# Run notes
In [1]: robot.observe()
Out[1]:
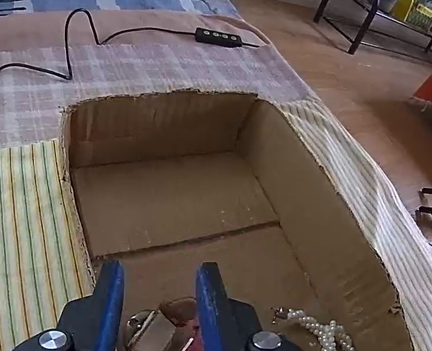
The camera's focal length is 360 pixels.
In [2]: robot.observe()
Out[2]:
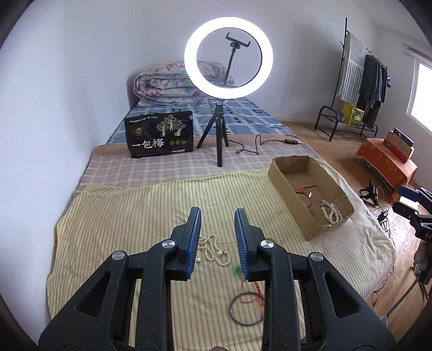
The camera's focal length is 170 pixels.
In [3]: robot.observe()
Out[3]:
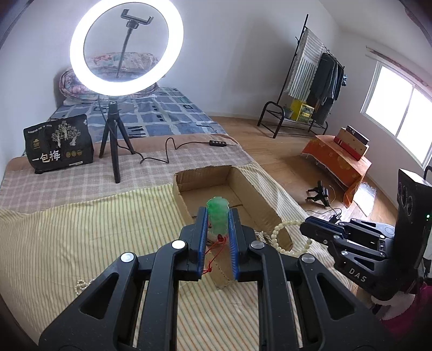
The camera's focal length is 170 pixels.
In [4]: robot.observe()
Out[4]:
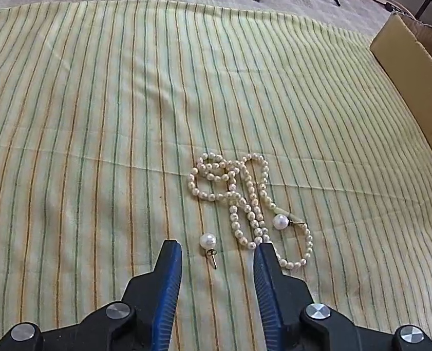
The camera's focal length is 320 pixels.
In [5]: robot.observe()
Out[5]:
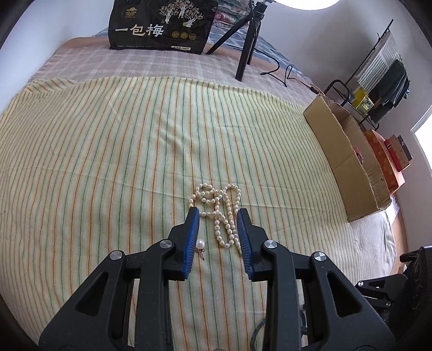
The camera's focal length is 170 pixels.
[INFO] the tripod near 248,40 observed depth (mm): 270
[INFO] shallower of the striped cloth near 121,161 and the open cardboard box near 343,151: striped cloth
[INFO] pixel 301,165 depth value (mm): 223
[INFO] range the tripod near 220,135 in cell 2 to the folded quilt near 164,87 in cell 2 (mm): 794
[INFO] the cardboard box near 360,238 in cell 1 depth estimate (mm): 234
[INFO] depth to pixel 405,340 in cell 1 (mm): 192
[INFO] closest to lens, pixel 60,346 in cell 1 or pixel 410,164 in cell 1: pixel 60,346 in cell 1
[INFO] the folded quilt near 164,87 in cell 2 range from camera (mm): 1035
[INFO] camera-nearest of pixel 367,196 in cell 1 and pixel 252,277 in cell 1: pixel 252,277 in cell 1
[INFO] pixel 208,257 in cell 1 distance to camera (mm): 250
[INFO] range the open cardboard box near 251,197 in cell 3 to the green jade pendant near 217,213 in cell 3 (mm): 290
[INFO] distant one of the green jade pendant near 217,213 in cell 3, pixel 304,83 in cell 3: pixel 304,83 in cell 3
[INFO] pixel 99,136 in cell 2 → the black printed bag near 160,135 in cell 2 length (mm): 330
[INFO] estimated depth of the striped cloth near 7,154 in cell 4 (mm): 152
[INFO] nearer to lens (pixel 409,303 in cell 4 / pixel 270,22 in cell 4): pixel 409,303 in cell 4
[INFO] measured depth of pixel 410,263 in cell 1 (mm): 324
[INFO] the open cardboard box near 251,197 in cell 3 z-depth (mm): 396
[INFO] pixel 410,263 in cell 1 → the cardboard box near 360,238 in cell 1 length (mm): 144
